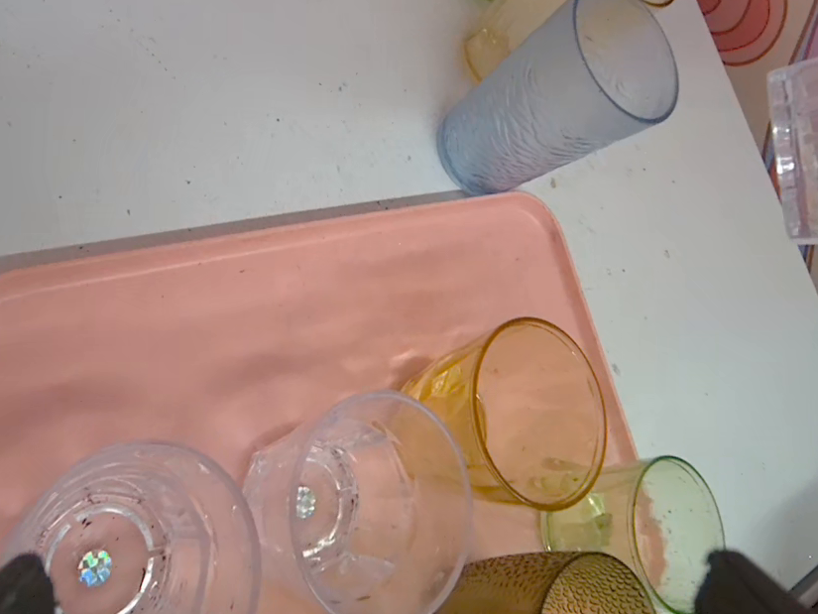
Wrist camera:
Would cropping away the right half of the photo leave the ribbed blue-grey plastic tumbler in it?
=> no
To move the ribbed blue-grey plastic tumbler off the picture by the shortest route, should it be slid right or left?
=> right
